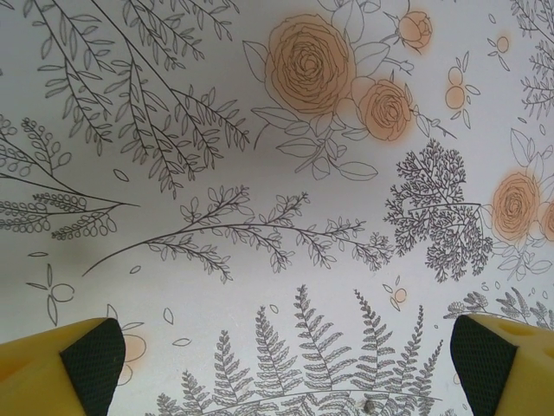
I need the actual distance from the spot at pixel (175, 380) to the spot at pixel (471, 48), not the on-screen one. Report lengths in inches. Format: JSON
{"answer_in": 8.0}
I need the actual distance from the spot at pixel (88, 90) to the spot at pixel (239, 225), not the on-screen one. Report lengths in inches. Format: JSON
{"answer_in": 2.7}
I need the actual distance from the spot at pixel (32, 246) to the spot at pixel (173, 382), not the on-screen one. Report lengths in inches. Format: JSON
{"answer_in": 2.8}
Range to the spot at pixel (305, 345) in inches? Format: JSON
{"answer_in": 6.0}
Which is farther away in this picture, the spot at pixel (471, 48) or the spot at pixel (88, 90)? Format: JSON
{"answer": "spot at pixel (471, 48)"}
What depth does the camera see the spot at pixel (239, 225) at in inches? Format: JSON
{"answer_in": 5.3}
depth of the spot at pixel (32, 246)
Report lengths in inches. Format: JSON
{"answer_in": 4.3}
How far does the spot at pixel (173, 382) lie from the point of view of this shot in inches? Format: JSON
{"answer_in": 5.2}
